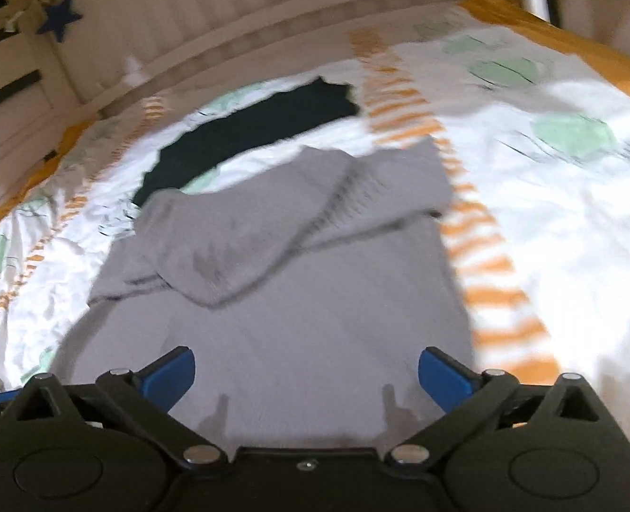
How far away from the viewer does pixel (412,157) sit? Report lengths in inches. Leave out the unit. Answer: 14.5
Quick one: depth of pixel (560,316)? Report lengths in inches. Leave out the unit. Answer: 7.3
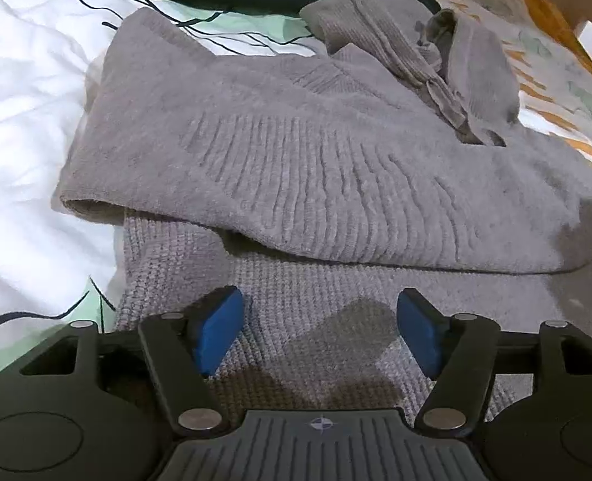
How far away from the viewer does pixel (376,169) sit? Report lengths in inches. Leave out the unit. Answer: 7.8
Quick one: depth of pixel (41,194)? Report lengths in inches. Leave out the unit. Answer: 5.6
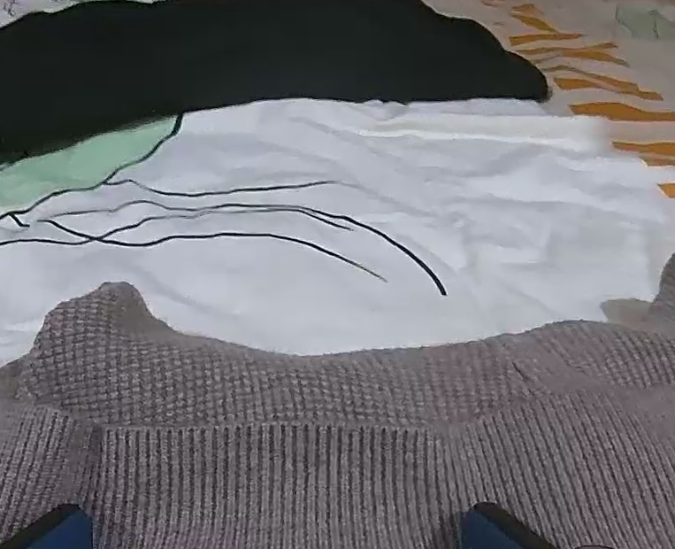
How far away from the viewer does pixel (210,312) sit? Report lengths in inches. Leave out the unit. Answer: 8.9
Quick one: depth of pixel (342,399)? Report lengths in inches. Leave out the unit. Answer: 5.9
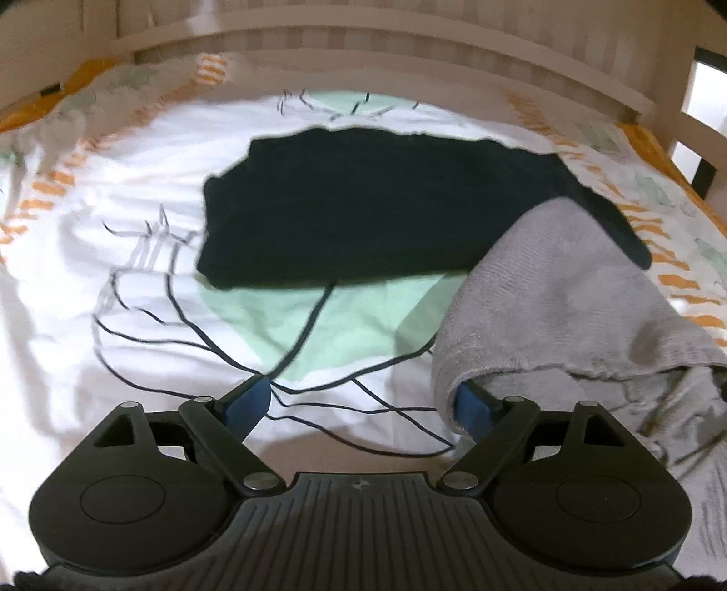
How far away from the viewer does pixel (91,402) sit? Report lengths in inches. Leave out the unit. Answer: 5.2
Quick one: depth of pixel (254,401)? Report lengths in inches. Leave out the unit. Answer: 4.5
